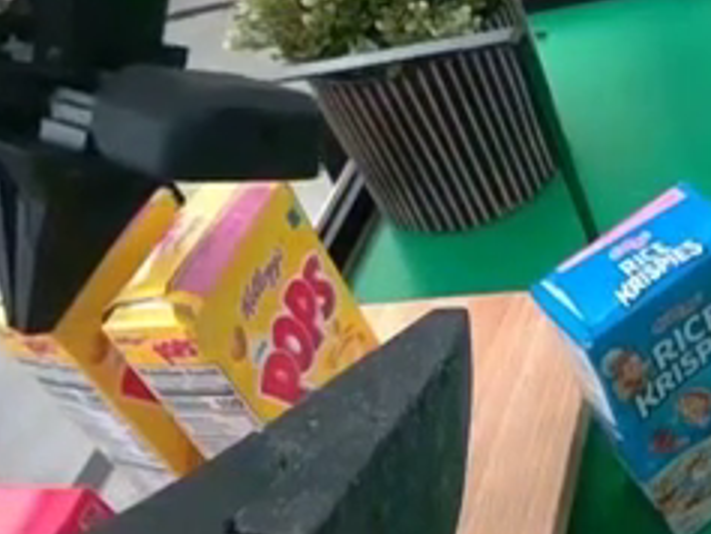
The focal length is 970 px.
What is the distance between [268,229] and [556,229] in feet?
0.744

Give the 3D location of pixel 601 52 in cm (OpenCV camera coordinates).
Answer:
(17.3, -15.1, 66.3)

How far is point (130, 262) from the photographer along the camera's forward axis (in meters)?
0.393

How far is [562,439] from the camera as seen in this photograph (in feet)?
1.247

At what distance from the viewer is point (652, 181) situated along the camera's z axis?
0.537 m

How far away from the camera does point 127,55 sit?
0.327 metres

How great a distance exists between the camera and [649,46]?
0.644 metres

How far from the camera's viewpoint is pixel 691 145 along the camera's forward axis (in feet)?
1.786

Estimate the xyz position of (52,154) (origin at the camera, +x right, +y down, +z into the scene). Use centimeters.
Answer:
(-9.0, -3.5, 31.9)

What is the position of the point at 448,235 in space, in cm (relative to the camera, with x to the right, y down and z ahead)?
(5.7, -1.9, 58.5)

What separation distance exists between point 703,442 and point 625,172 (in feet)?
0.793

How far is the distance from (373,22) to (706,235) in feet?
0.780

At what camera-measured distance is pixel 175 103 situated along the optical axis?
27.5 centimetres

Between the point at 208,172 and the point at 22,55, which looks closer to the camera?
the point at 208,172

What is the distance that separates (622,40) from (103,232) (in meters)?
0.436

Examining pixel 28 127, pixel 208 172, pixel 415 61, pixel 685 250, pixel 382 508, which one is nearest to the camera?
pixel 382 508

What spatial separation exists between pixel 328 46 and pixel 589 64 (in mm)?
233

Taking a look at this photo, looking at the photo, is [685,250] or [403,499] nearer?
[403,499]

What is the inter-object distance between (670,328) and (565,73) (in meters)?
0.383

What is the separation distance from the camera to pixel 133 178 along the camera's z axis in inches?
13.72

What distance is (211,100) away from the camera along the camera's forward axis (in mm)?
276

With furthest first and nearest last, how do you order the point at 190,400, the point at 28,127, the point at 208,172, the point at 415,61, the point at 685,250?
the point at 415,61
the point at 190,400
the point at 28,127
the point at 685,250
the point at 208,172

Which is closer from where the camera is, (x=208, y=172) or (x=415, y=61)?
(x=208, y=172)
